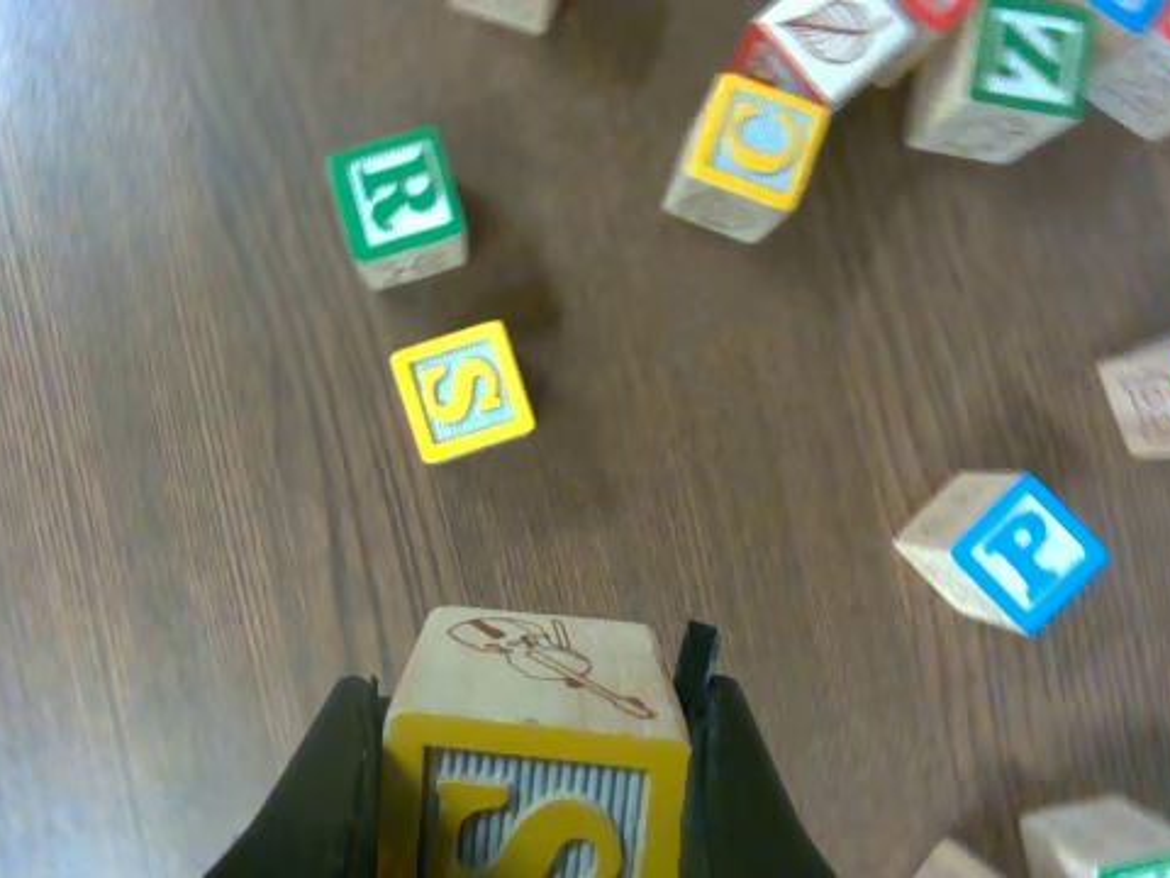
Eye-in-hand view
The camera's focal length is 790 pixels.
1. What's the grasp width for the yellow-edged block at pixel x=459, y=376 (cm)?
3 centimetres
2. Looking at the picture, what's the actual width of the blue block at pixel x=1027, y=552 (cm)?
3 centimetres
